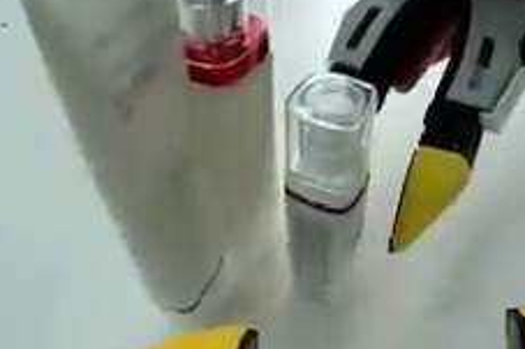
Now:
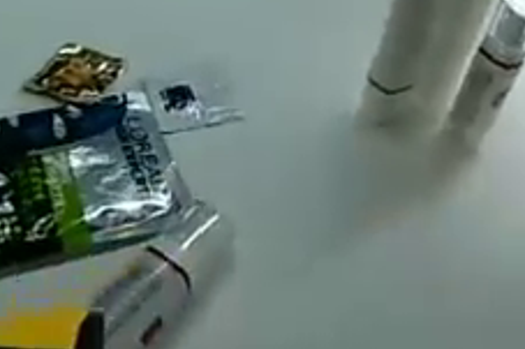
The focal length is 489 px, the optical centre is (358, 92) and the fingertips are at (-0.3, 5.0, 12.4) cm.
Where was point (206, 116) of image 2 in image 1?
out of view
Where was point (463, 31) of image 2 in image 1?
[247, 166]
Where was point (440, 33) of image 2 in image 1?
[209, 179]
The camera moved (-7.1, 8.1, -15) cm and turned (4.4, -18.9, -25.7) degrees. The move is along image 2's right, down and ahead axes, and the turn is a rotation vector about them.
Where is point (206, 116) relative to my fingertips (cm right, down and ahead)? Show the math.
In image 1: out of view, so can't triangulate
Depth: about 33.1 cm
Right of the camera: about -10.6 cm
Down from the camera: about 1.7 cm
From the fingertips = (right, down, depth) - fingertips = (-10.6, 1.7, 33.1) - (-0.3, 5.0, 12.4) = (-10.3, -3.3, 20.7) cm
Between the fingers? no
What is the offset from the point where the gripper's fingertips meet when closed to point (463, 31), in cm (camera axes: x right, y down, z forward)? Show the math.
In image 1: (247, 166)
Lens distortion: small
With the camera's turn undone = (247, 166) rotated by (-4.4, 18.9, 25.7) degrees = (376, 182)
Shift in y = 182 - 31 = 151 px
Pixels from centre = 182 - 92 = 90 px
Depth = (focal length * move down - pixels from centre * move ahead) / shift = (489 * 8.1 - 90 * (-15)) / 151 = (3960.9 - (-1350)) / 151 = 5310.9 / 151 = 35.2 cm
Right of the camera: about 7.7 cm
Down from the camera: about -4.5 cm
From the fingertips = (right, down, depth) - fingertips = (7.7, -4.5, 35.2) - (-0.3, 5.0, 12.4) = (8.0, -9.5, 22.8) cm
Between the fingers? no
